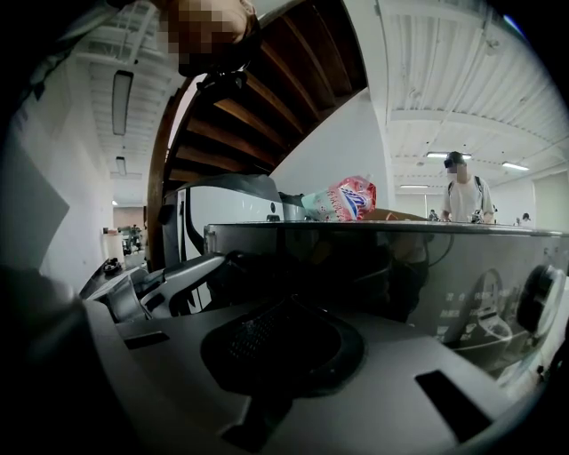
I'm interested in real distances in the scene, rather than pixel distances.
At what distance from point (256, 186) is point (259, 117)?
119.0cm

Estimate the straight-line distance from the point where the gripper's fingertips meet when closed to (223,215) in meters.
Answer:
0.481

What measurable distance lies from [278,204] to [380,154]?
4.746 ft

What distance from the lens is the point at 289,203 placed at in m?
1.225

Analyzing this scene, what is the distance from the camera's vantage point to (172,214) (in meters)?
0.590

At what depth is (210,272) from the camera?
5.87 inches

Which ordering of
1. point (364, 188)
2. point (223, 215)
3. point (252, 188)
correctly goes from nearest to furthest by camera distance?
point (364, 188) → point (223, 215) → point (252, 188)

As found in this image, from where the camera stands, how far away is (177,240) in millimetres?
570

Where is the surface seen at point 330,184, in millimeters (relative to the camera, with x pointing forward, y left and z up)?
(1603, -519, 521)

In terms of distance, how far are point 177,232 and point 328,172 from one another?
1644 mm

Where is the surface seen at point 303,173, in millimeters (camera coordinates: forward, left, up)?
(1752, -202, 711)

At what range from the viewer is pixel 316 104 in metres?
1.370

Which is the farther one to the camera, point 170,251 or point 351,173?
point 351,173

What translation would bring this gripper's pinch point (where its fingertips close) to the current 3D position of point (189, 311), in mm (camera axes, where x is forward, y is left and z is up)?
(442, 519, -402)

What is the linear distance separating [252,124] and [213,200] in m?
1.157

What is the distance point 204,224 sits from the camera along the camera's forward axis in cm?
50.9

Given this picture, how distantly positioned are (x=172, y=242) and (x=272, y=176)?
1674 mm

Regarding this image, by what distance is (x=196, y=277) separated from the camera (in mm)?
135

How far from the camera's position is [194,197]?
521mm

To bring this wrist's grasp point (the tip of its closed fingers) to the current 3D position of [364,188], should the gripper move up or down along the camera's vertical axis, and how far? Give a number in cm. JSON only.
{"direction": "up", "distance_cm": 18.9}

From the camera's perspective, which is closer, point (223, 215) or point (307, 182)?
point (223, 215)

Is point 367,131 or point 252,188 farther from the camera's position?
point 367,131

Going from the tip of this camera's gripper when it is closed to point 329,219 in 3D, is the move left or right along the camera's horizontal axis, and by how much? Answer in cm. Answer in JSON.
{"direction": "right", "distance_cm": 13.4}

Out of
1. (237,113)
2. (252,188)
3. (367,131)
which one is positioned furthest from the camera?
(367,131)

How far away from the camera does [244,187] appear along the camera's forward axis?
535mm

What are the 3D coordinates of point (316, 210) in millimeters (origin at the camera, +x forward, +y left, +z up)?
(425, -88, 51)

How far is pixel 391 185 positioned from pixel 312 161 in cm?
115.1
